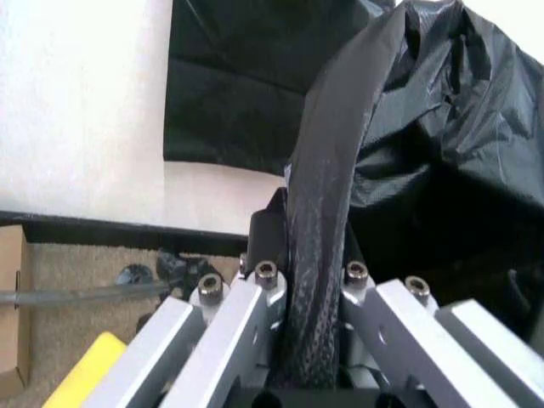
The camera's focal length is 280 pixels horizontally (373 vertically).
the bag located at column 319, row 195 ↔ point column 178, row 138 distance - 0.351 m
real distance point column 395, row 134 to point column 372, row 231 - 0.044 m
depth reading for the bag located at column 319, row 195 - 0.097 m
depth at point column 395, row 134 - 0.150 m
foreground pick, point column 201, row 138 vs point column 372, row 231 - Point column 372, row 231
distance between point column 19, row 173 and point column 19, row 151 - 0.034 m
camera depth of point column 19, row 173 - 0.418 m
